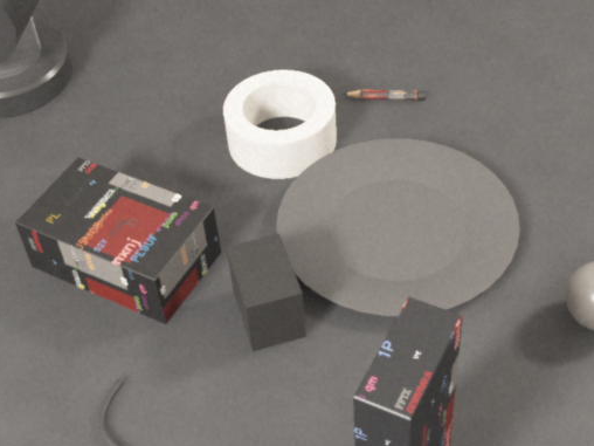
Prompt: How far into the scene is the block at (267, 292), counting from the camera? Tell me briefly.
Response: Estimated at 0.850 m.

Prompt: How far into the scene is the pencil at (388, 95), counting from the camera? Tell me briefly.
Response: Estimated at 1.095 m.

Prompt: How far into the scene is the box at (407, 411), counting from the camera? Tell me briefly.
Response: Estimated at 0.624 m.

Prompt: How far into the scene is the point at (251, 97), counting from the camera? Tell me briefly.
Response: Estimated at 1.056 m.

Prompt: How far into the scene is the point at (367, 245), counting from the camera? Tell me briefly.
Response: Estimated at 0.956 m.

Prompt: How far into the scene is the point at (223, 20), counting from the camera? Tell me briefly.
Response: Estimated at 1.218 m.

